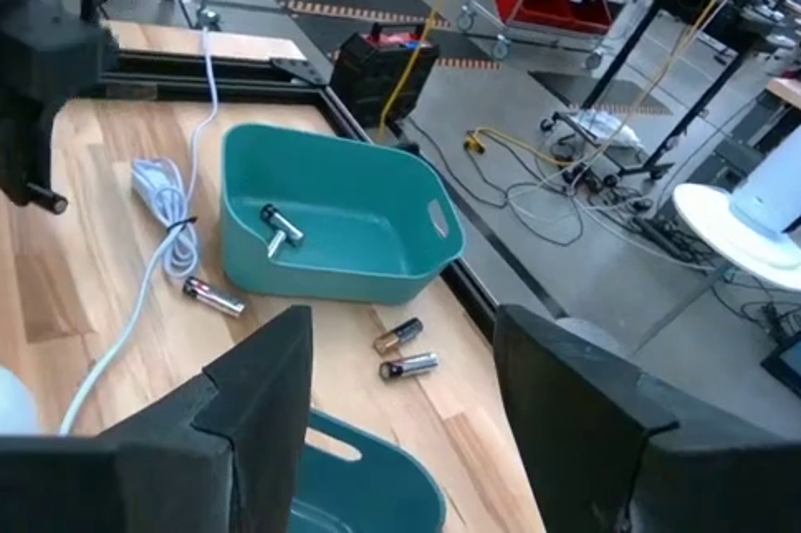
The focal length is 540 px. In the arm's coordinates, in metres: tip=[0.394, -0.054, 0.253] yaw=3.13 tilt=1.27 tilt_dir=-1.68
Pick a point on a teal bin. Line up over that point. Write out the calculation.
Teal bin: at (356, 192)
Going straight down, the gripper lands: below the picture
Error right in the picture ~ 0.061 m
Error up in the picture ~ 0.379 m
Picture right, in the arm's axes = (cos(yaw), sin(yaw)) = (cos(3.13), sin(3.13)) = (-1.000, 0.012)
Picture up, in the arm's axes = (-sin(yaw), cos(yaw)) = (-0.012, -1.000)
Move = error right * picture right + error up * picture up = 0.061 * (-1.000, 0.012) + 0.379 * (-0.012, -1.000) = (-0.066, -0.378) m
New position = tip + move = (0.394, -0.054) + (-0.066, -0.378) = (0.328, -0.432) m
Distance to move = sqrt((-0.066)**2 + (-0.378)**2) = 0.384 m
Lined up before the move (within 0.02 m)? 0.384 >= 0.02, so no
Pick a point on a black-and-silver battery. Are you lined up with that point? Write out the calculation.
Black-and-silver battery: at (199, 290)
Going straight down, the gripper lands: below the picture
Error right in the picture ~ -0.060 m
Error up in the picture ~ 0.223 m
Picture right, in the arm's axes = (cos(yaw), sin(yaw)) = (cos(3.13), sin(3.13)) = (-1.000, 0.012)
Picture up, in the arm's axes = (-sin(yaw), cos(yaw)) = (-0.012, -1.000)
Move = error right * picture right + error up * picture up = -0.060 * (-1.000, 0.012) + 0.223 * (-0.012, -1.000) = (0.057, -0.224) m
New position = tip + move = (0.394, -0.054) + (0.057, -0.224) = (0.451, -0.278) m
Distance to move = sqrt(0.057**2 + (-0.224)**2) = 0.231 m
Lined up (within 0.02 m)? 0.231 >= 0.02, so no
